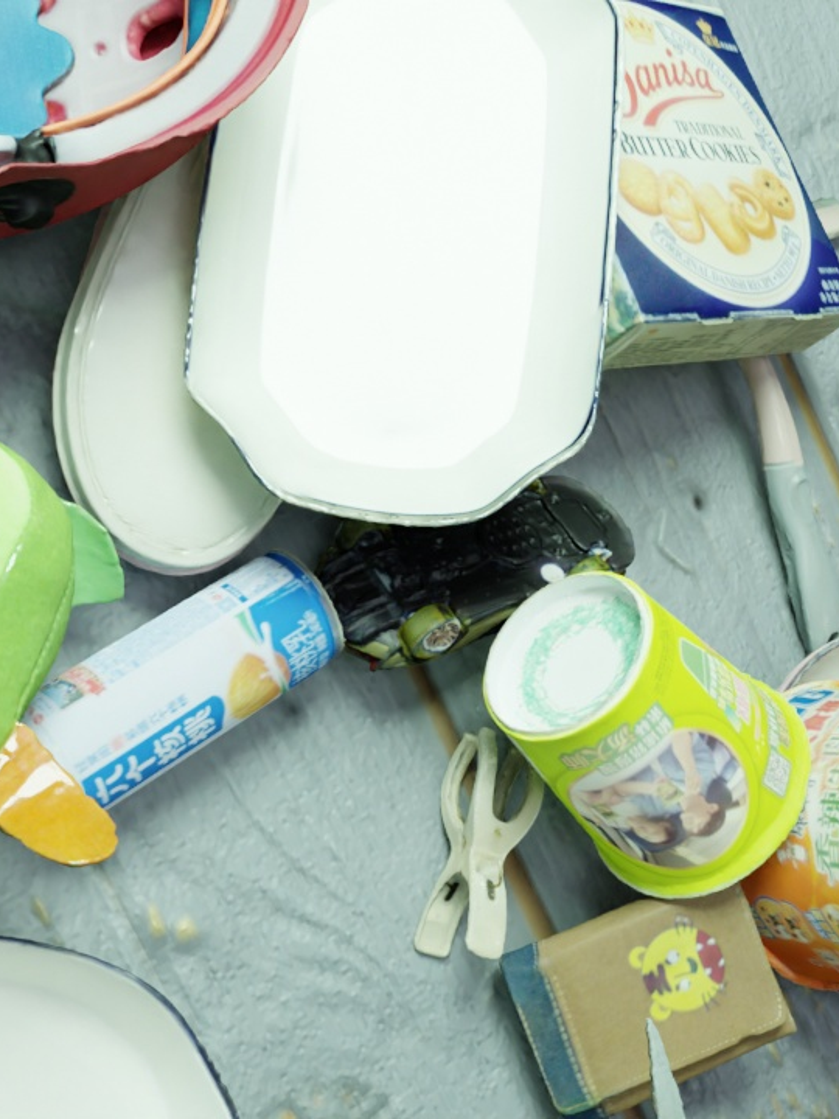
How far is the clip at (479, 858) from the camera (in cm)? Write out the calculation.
Opposite edges: (494, 729), (436, 958)
Actual size ≈ 10.4 cm
Apparent size = √((494 − 436)² + (958 − 729)²) = 236 px
Focal length ≈ 1430 px
Depth = focal length × actual size ÷ apparent size = 1430 × 10.4 ÷ 236 = 63.0 cm
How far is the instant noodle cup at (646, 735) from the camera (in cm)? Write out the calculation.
Opposite edges: (543, 586), (760, 866)
Actual size ≈ 15.2 cm
Apparent size = √((760 − 543)² + (866 − 586)²) = 354 px
Depth = focal length × actual size ÷ apparent size = 1430 × 15.2 ÷ 354 = 61.4 cm
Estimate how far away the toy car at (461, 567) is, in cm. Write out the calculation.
Opposite edges: (332, 603), (631, 534)
Actual size ≈ 13.7 cm
Apparent size = √((631 − 332)² + (603 − 534)²) = 307 px
Depth = focal length × actual size ÷ apparent size = 1430 × 13.7 ÷ 307 = 63.8 cm
